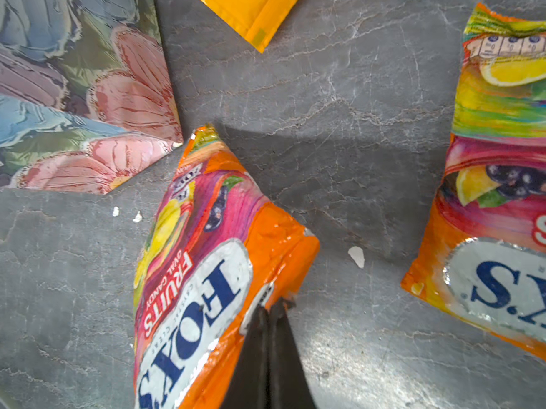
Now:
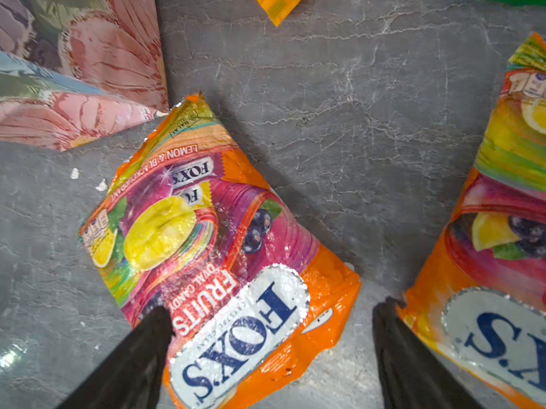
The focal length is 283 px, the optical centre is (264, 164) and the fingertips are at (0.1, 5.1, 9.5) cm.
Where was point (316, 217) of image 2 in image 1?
[320, 209]
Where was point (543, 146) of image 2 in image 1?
[505, 97]
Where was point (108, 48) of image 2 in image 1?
[126, 96]
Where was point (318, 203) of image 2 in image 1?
[320, 196]
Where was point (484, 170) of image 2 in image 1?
[458, 132]
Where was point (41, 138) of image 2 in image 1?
[87, 185]
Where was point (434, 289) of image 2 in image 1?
[434, 251]
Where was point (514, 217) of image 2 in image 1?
[490, 166]
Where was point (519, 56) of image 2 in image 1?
[472, 27]
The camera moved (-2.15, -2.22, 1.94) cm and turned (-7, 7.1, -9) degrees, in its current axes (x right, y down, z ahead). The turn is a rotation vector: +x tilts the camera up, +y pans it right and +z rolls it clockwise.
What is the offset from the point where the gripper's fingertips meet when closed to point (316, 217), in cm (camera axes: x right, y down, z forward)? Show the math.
In image 1: (320, 209)
Lens distortion: small
Without the rotation = (320, 209) rotated by (7, -7.1, 9) degrees = (279, 179)
Disparity in y = 179 - 217 = -38 px
Pixels from centre = 179 - 164 = 15 px
Depth = (focal length * move down - pixels from centre * move ahead) / disparity = (283 * (-2.22) - 15 * 1.94) / (-38) = (-628.26 - 29.1) / (-38) = -657.36 / (-38) = 17.3 cm
Right of the camera ~ 3.2 cm
Down from the camera ~ 3.0 cm
From the fingertips = (right, down, depth) - fingertips = (3.2, 3.0, 17.3) - (0.1, 5.1, 9.5) = (3.1, -2.1, 7.8) cm
Would closing now pinch that exact spot? no
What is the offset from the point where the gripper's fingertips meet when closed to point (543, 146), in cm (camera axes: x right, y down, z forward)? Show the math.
In image 1: (505, 97)
Lens distortion: small
Without the rotation = (505, 97) rotated by (7, -7.1, 9) degrees = (465, 101)
Disparity in x = 465 - 543 = -78 px
Pixels from centre = 465 - 264 = 201 px
Depth = (focal length * move right - pixels from centre * move ahead) / disparity = (283 * (-2.15) - 201 * 1.94) / (-78) = (-608.45 - 389.94) / (-78) = -998.39 / (-78) = 12.8 cm
Right of the camera = (x - centre x) * depth / focal length = (543 - 264) * 12.8 / 283 = 12.6 cm
Down from the camera = (y - centre y) * depth / focal length = (146 - 164) * 12.8 / 283 = -0.8 cm
From the fingertips = (right, down, depth) - fingertips = (12.6, -0.8, 12.8) - (0.1, 5.1, 9.5) = (12.5, -5.9, 3.3) cm
Would closing now pinch that exact spot? no
